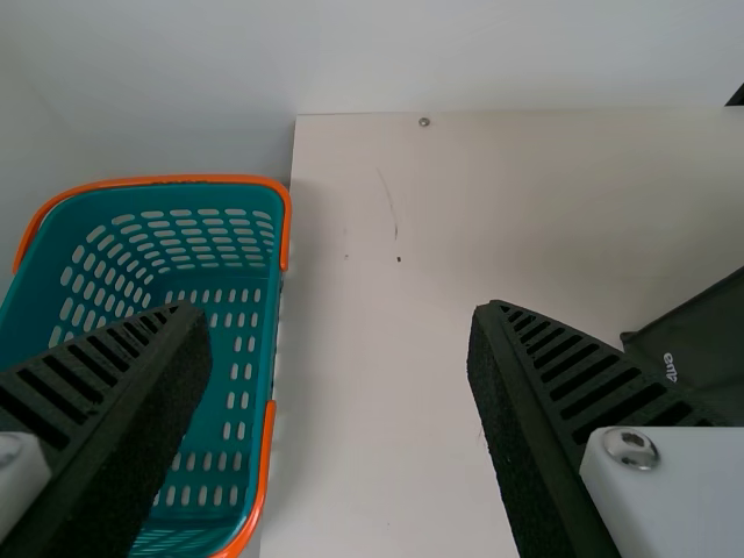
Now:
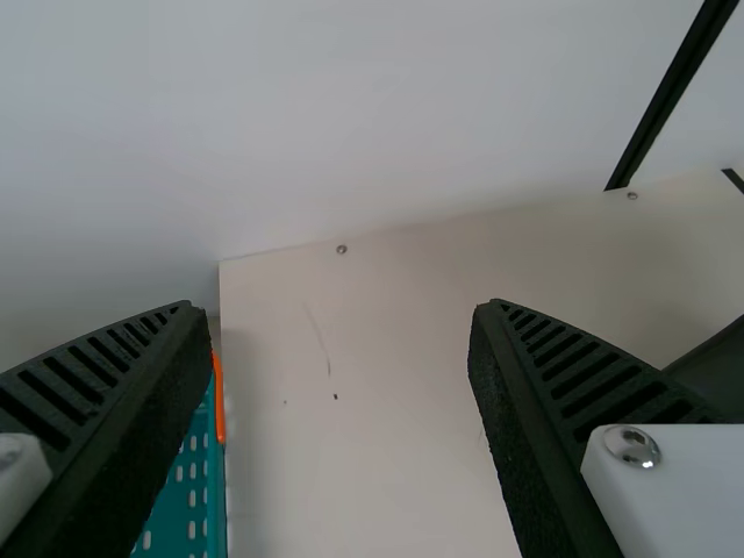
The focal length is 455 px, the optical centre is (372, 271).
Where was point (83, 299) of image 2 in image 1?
[157, 134]
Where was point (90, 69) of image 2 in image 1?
out of view
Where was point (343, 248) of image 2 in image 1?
[426, 121]
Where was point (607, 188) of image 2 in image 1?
[728, 104]
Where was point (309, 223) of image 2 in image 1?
[397, 87]
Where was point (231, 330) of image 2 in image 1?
[302, 181]
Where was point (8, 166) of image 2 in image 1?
out of view
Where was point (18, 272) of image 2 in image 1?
[101, 89]
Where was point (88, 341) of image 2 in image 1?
on the gripper
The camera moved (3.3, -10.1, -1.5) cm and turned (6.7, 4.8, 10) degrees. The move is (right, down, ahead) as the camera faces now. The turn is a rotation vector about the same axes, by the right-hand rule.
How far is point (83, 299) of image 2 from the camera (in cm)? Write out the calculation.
Match in image 1: (157, 134)
Lens distortion: small
Without the rotation = (157, 134) rotated by (-6.7, -4.8, -10) degrees = (98, 228)
Shift in y = 228 − 299 = -71 px
Pixels from centre = 228 − 271 = -43 px
Depth = (focal length × move down − pixels from centre × move ahead) / shift = (455 × (-10.1) − (-43) × (-1.5)) / (-71) = (-4595.5 − 64.5) / (-71) = -4660 / (-71) = 65.6 cm
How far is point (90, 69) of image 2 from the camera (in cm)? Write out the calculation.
Match in image 1: out of view, so can't triangulate
Estimated depth ≈ 40.6 cm
